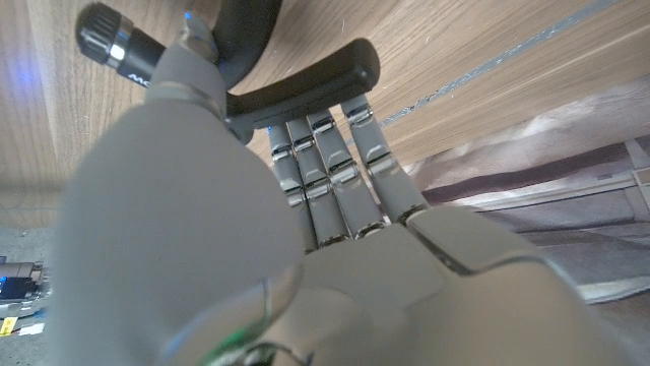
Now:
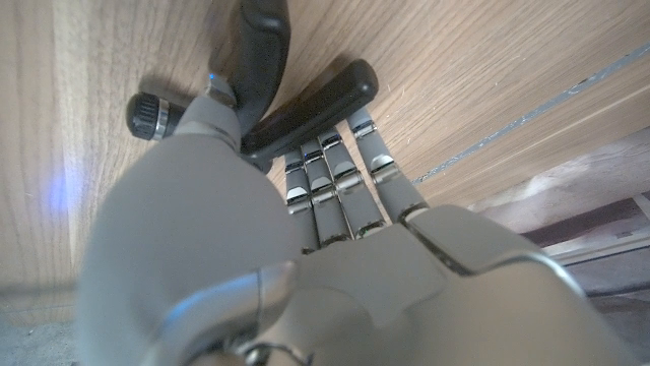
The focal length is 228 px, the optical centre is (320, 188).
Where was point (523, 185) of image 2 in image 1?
[524, 124]
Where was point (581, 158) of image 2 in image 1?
[589, 98]
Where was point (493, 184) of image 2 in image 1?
[495, 119]
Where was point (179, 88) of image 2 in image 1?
out of view
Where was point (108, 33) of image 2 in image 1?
out of view
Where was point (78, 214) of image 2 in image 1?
[54, 85]
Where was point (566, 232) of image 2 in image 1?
[552, 172]
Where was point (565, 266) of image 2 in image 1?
[542, 204]
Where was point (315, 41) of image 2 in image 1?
out of view
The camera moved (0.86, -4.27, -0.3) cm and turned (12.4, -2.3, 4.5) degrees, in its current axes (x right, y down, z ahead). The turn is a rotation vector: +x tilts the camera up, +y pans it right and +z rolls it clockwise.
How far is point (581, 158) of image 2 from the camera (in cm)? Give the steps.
In image 1: (589, 98)
Lens distortion: small, but non-square pixels can throw off triangulation
Depth by eye ≈ 39.7 cm
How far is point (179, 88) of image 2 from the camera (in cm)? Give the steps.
In image 1: out of view, so can't triangulate
Depth by eye ≈ 13.8 cm
